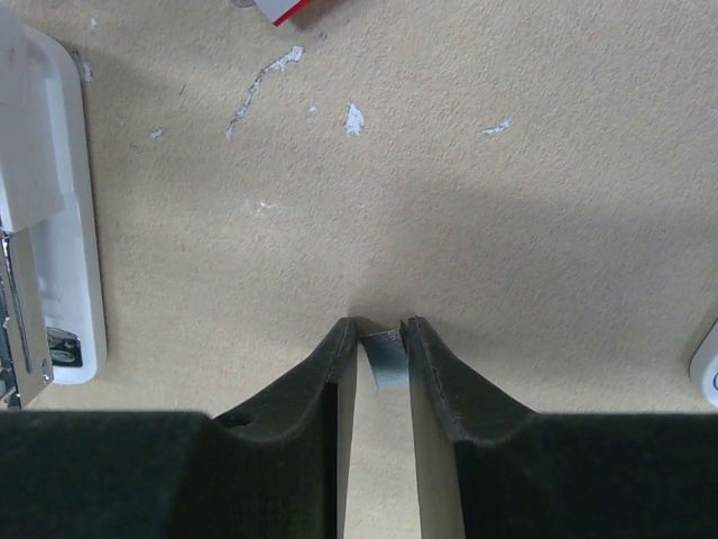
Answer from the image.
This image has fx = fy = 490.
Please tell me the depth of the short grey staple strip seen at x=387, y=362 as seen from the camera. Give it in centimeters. 15.3 cm
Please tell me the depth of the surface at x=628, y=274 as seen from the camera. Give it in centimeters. 13.6 cm
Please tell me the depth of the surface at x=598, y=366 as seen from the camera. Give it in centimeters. 15.0 cm
